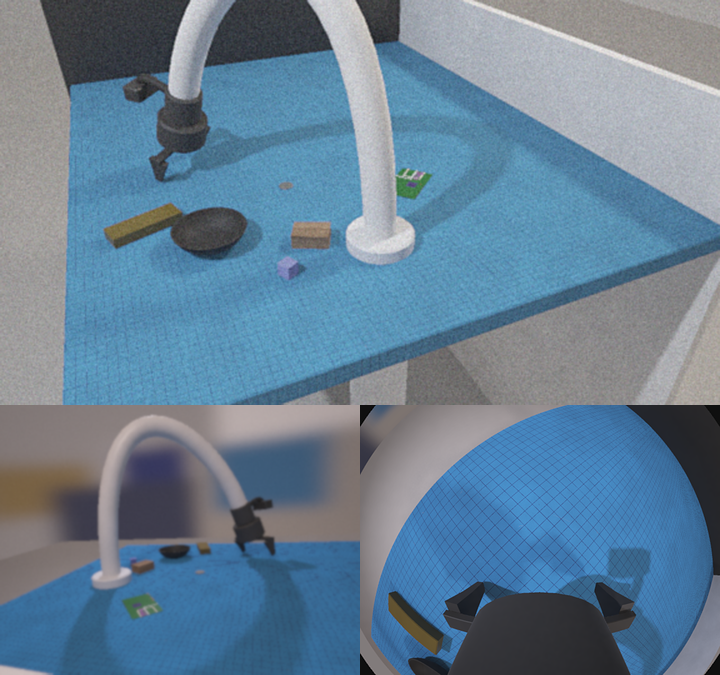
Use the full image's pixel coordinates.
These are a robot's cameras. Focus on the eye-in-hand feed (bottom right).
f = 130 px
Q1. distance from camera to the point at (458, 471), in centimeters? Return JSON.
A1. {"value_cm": 12.0}

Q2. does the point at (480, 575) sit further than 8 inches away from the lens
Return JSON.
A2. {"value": false}

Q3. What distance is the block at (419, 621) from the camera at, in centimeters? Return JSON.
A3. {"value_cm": 9.1}

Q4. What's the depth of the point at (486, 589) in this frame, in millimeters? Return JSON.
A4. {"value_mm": 115}

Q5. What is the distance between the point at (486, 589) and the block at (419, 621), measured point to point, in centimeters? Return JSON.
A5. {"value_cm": 11.4}

